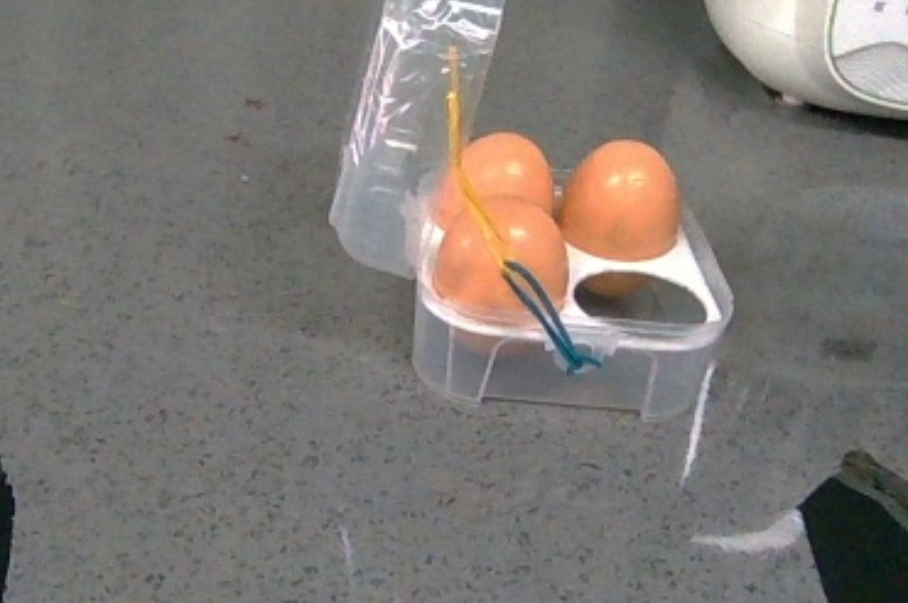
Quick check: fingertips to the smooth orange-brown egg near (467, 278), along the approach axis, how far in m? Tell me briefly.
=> It's 0.18 m.
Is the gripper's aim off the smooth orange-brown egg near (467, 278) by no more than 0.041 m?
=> No.
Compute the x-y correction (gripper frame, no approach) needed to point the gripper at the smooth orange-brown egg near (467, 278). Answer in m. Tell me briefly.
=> It's 0.04 m to the right and 0.08 m down.
